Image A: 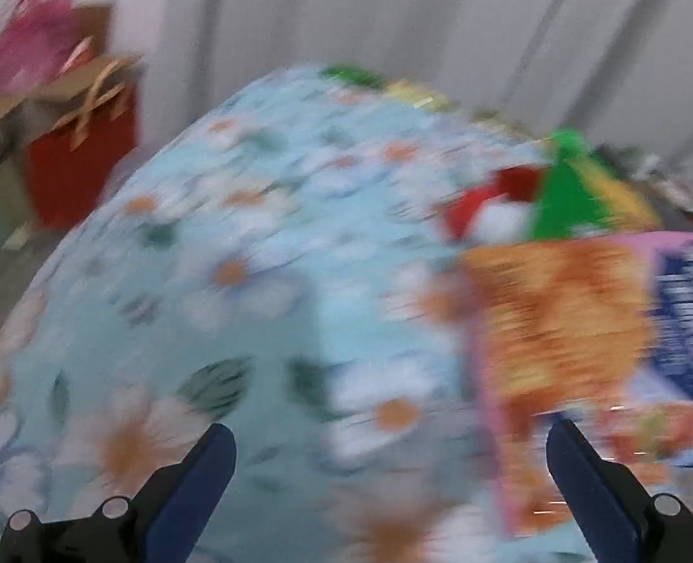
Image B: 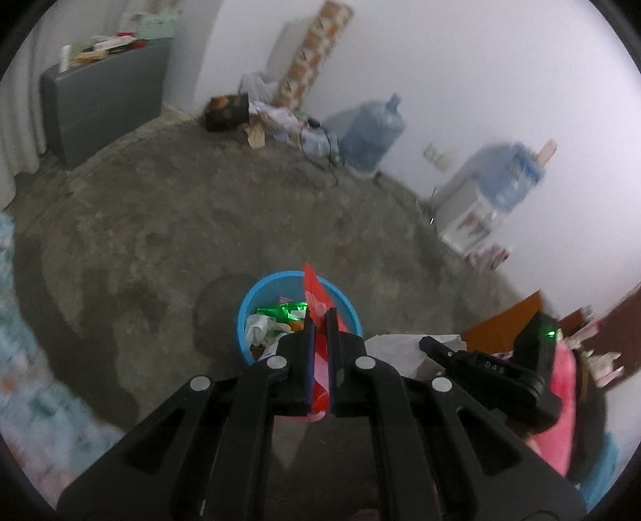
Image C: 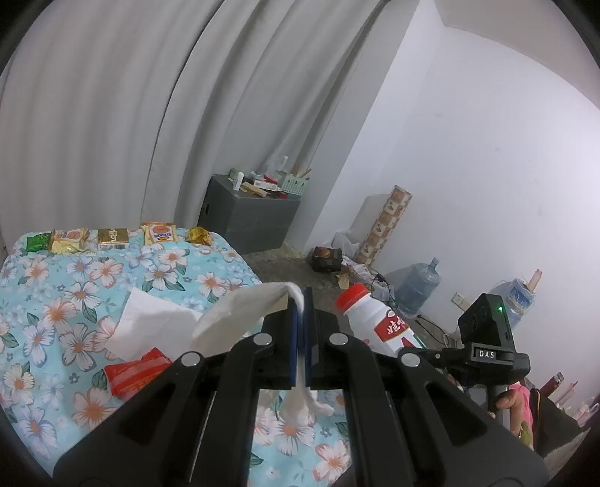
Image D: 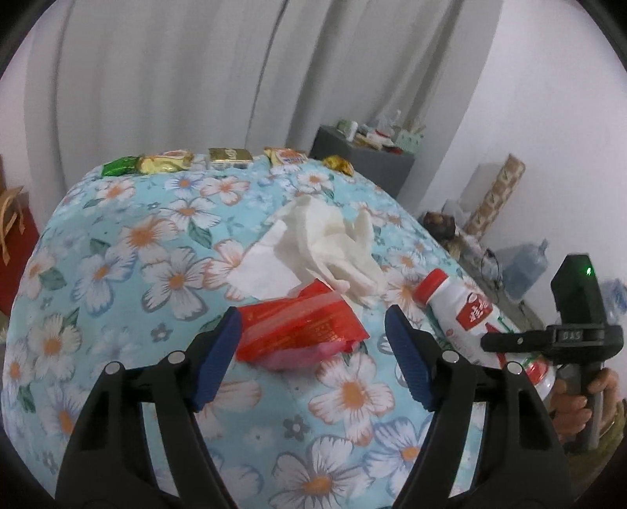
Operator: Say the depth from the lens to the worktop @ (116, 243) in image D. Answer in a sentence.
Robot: The picture puts the worktop @ (116, 243) in image D at a depth of 17.7 cm.
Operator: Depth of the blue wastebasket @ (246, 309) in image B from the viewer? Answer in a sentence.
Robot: Seen from the camera, the blue wastebasket @ (246, 309) in image B lies at a depth of 42.1 cm.
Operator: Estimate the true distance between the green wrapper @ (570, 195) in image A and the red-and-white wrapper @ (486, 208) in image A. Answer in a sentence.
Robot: Measured point to point, the green wrapper @ (570, 195) in image A and the red-and-white wrapper @ (486, 208) in image A are 5.7 cm apart.
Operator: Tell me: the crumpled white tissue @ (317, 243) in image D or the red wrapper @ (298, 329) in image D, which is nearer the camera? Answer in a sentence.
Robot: Out of the crumpled white tissue @ (317, 243) in image D and the red wrapper @ (298, 329) in image D, closest to the camera is the red wrapper.
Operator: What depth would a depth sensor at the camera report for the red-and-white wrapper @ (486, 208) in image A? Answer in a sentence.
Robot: The red-and-white wrapper @ (486, 208) in image A has a depth from the camera of 22.9 cm.
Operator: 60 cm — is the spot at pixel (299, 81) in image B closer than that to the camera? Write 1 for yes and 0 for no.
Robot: 0
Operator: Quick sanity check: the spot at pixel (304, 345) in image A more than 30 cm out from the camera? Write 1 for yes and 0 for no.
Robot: 0
